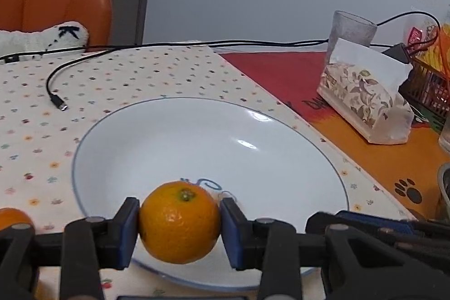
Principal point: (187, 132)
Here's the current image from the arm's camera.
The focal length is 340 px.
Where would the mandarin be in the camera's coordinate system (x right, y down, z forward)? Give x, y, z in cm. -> [-0.1, 3.7, 12.7]
